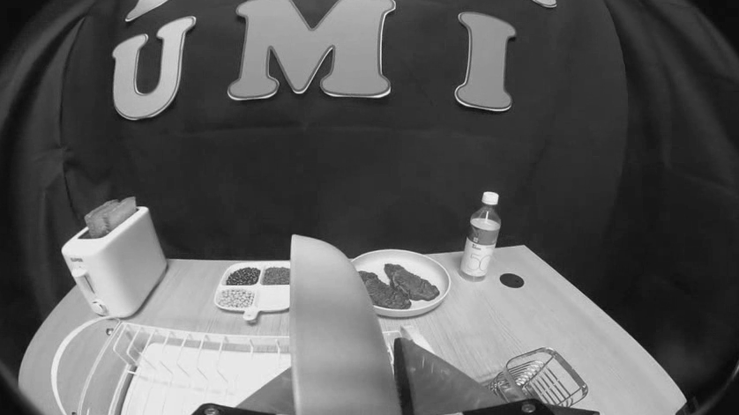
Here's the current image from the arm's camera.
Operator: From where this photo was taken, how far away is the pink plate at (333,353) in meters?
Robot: Roughly 0.078m.
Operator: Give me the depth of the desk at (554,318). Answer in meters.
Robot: Roughly 0.384m.
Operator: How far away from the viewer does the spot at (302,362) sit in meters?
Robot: Roughly 0.073m.
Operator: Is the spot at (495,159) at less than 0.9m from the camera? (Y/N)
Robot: Y.
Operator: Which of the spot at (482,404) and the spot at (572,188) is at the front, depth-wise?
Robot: The spot at (482,404).
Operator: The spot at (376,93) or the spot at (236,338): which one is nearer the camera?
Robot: The spot at (236,338).
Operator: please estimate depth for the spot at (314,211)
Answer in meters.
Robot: Roughly 0.652m.
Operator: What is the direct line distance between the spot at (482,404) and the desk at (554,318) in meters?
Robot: Roughly 0.441m.
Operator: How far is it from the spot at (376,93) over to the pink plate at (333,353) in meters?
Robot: Roughly 0.592m.
